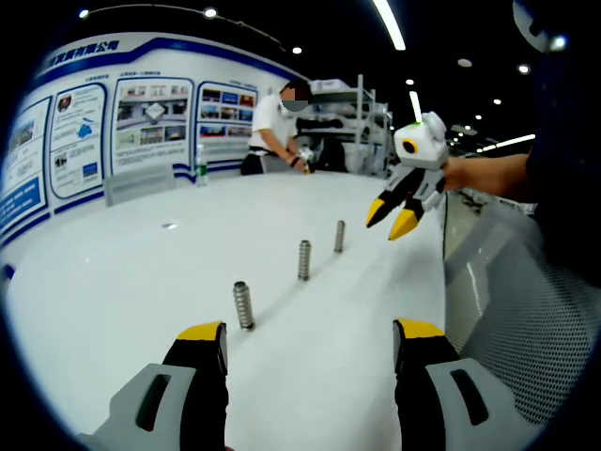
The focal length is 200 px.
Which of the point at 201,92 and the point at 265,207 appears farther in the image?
the point at 201,92

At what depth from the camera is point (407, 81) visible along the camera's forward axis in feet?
10.215

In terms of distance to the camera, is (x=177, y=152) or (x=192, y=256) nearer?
(x=192, y=256)

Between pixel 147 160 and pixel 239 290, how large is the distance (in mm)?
2156

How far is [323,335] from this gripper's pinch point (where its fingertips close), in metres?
0.087

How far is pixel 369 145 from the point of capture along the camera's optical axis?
105.84 inches

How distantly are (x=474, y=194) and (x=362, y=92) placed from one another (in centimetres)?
413.7

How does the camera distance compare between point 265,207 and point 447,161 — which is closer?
point 447,161

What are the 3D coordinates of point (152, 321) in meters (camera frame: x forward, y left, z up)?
(0.163, 0.180, -0.107)

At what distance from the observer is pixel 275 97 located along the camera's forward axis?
133.0 centimetres

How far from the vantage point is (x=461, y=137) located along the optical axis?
3.591 meters

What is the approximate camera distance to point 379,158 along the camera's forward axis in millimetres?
3062

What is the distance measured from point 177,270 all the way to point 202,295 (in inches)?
3.36

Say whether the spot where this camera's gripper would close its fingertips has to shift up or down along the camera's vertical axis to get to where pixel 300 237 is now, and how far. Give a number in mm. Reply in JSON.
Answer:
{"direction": "up", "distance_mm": 45}

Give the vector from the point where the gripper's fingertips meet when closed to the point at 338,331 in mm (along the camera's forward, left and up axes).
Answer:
(76, -32, -49)

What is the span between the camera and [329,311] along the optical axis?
220mm

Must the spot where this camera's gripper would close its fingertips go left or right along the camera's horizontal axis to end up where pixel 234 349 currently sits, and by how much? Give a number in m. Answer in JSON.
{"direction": "left", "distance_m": 0.073}

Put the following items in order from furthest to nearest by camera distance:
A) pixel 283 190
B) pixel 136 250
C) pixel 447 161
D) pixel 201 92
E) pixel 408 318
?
1. pixel 201 92
2. pixel 283 190
3. pixel 136 250
4. pixel 447 161
5. pixel 408 318

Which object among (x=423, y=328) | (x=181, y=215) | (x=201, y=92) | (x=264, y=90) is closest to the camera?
(x=423, y=328)

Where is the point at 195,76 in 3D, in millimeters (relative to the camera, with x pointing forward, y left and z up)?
(1481, 1242, 1740)

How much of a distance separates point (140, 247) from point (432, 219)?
83.6cm

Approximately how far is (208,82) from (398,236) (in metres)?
2.572

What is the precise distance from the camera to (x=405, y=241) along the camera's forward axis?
415 millimetres

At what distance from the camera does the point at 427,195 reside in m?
0.233

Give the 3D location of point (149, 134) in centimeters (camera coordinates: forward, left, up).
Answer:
(136.7, 156.9, 96.3)

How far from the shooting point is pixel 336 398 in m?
0.118

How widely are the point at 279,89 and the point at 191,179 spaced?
198.1 centimetres
